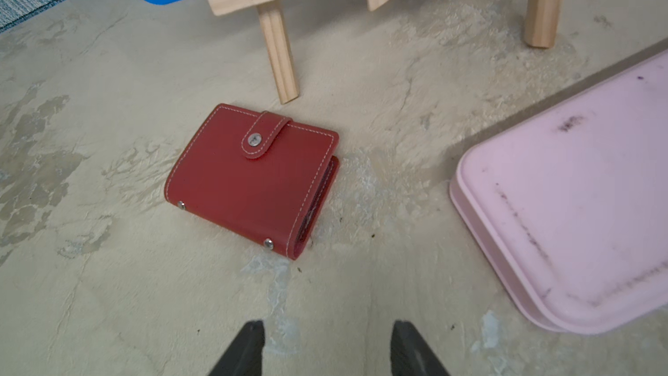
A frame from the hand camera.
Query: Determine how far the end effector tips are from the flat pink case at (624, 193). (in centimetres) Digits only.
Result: 14.4
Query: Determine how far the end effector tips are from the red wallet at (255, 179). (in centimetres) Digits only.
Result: 11.9
